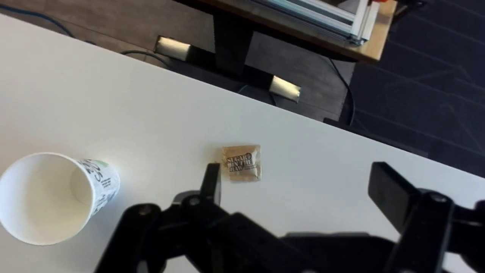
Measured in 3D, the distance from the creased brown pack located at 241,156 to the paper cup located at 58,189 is 0.226m.
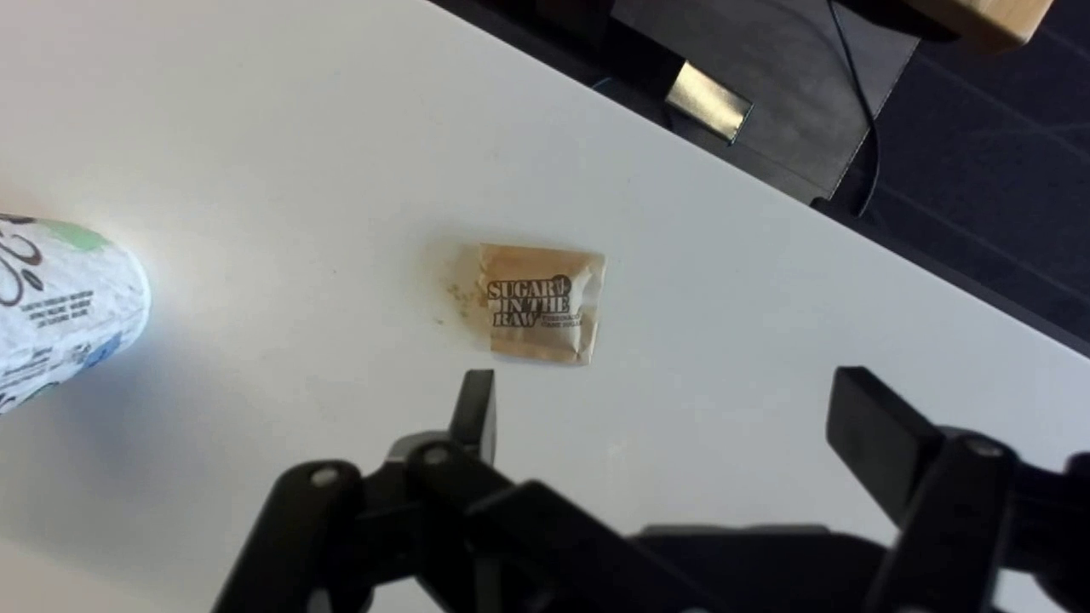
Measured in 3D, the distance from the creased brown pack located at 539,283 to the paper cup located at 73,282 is 0.168m.
